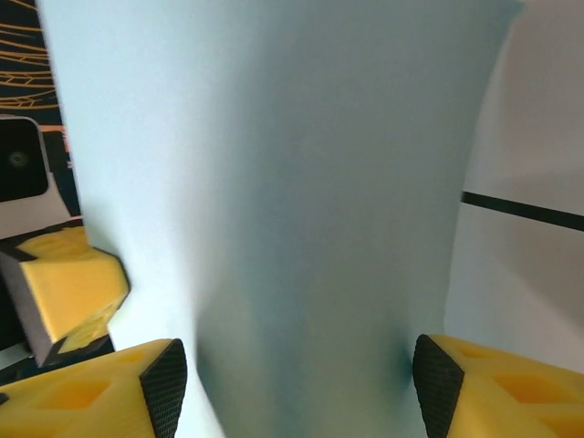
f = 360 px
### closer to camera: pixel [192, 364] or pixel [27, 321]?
pixel [192, 364]

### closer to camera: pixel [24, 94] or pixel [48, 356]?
pixel [48, 356]

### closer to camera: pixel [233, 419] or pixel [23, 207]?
pixel [233, 419]

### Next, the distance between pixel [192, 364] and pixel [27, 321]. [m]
0.100 metres

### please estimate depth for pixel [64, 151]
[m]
0.202 metres

